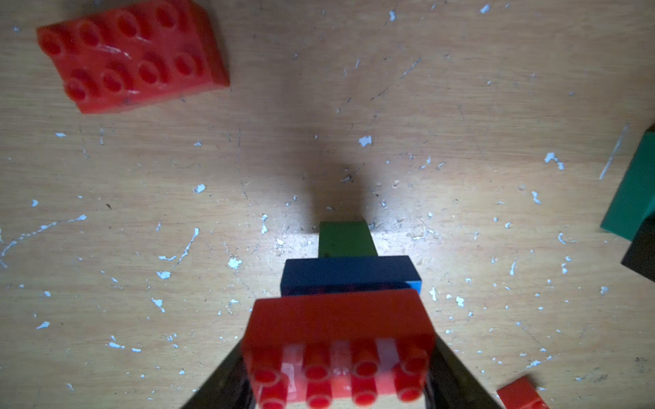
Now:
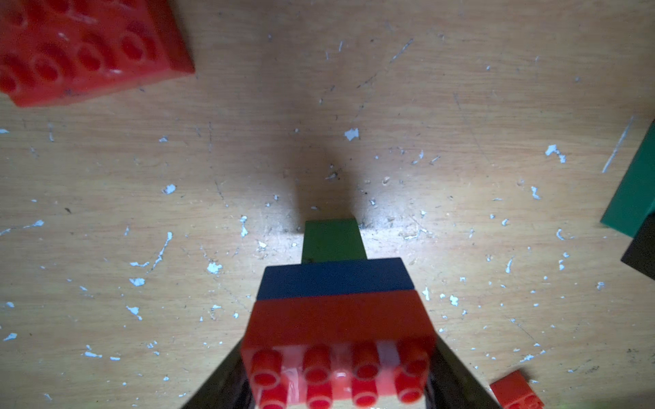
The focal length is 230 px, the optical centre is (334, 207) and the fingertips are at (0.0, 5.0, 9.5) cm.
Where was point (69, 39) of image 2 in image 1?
[132, 58]
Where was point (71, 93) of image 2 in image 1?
[129, 103]
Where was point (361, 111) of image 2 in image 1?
[374, 120]
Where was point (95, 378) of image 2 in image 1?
[115, 369]
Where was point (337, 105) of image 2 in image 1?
[353, 114]
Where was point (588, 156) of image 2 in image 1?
[584, 164]
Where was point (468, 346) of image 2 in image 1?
[475, 349]
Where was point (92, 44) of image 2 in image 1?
[151, 62]
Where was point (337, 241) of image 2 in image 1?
[349, 240]
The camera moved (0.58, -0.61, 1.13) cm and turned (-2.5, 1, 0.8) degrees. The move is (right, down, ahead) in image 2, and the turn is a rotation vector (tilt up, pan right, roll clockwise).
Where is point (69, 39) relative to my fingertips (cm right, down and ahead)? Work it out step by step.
Same point in image 1: (132, 58)
Lens distortion: small
Corrected for the turn = (132, 58) rotated by (2.5, -1, -0.8) degrees = (116, 44)
Parallax in x = 116 - 69 = 47 px
Pixels from centre = 116 - 334 = -218 px
Depth = (focal length * move right - pixels from centre * move ahead) / parallax = (230 * 0.58 - (-218) * 1.13) / 47 = (133.4 - (-246.34)) / 47 = 379.74 / 47 = 8.1 cm
Right of the camera ≈ -9.3 cm
Down from the camera ≈ -5.5 cm
From the fingertips = (right, down, depth) - fingertips = (-9.3, -5.5, 8.1) - (0.0, 5.0, 9.5) = (-9.3, -10.5, -1.4) cm
Is that point where the fingertips would close? no
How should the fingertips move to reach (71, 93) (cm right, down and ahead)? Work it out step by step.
Same point in image 1: (129, 103)
Lens distortion: small
Corrected for the turn = (129, 103) rotated by (2.5, -1, -0.8) degrees = (116, 92)
Parallax in x = 116 - 71 = 45 px
Pixels from centre = 116 - 334 = -218 px
Depth = (focal length * move right - pixels from centre * move ahead) / parallax = (230 * 0.58 - (-218) * 1.13) / 45 = (133.4 - (-246.34)) / 45 = 379.74 / 45 = 8.4 cm
Right of the camera ≈ -9.7 cm
Down from the camera ≈ -3.9 cm
From the fingertips = (right, down, depth) - fingertips = (-9.7, -3.9, 8.4) - (0.0, 5.0, 9.5) = (-9.7, -8.9, -1.1) cm
Is that point where the fingertips would close? no
